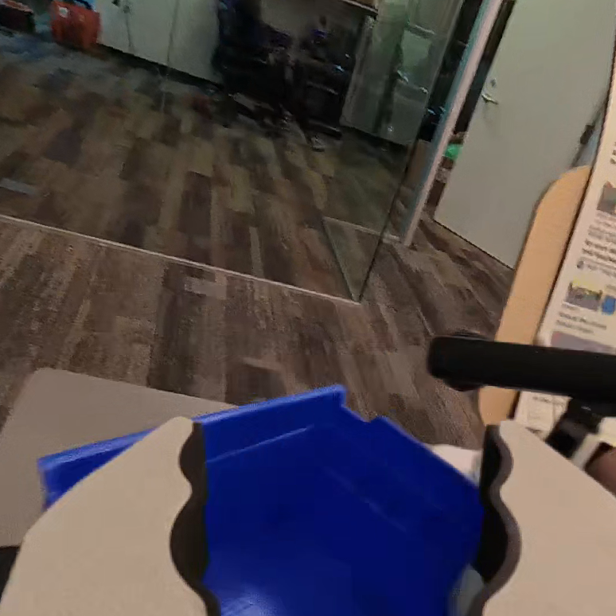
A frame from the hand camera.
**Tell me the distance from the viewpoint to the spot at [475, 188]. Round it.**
4.91 m or so.

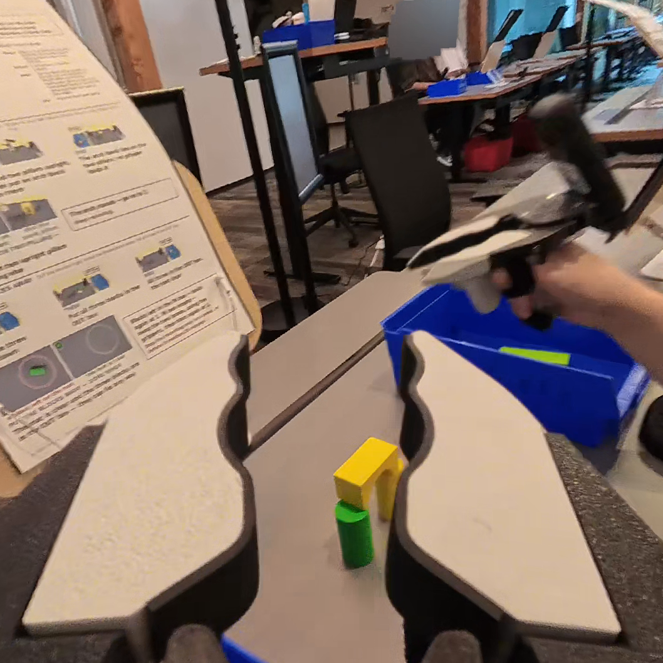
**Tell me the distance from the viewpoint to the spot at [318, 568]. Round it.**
0.46 m or so.

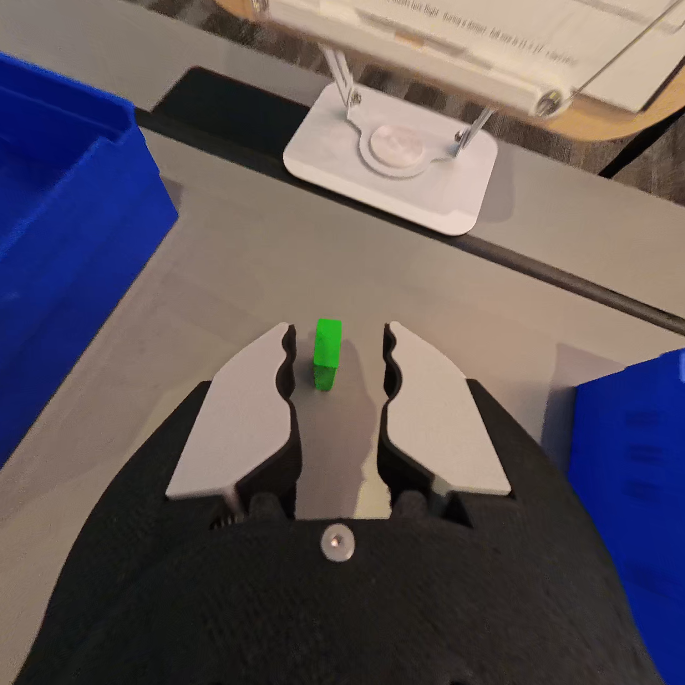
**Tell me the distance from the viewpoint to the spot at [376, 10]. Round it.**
0.18 m or so.

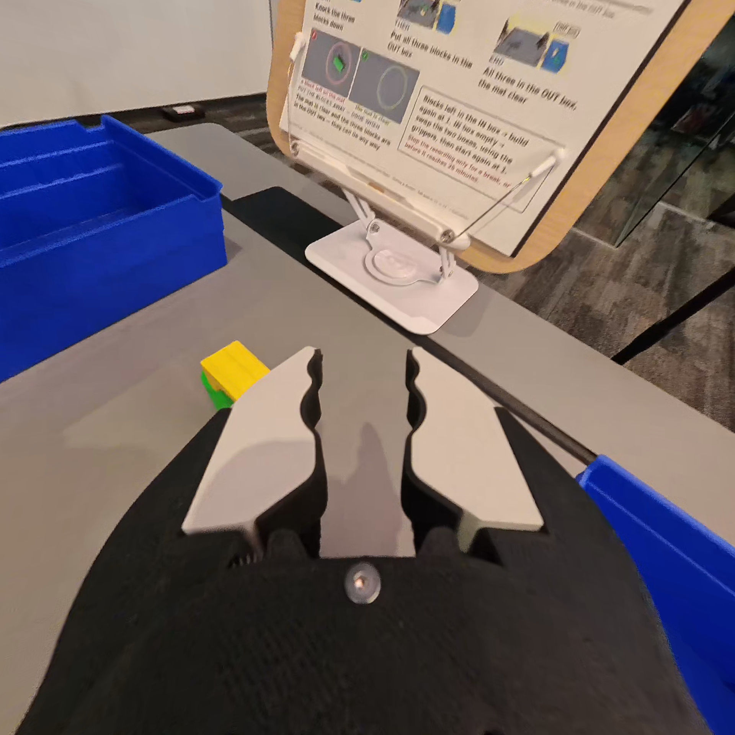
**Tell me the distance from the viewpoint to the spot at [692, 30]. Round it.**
0.18 m or so.

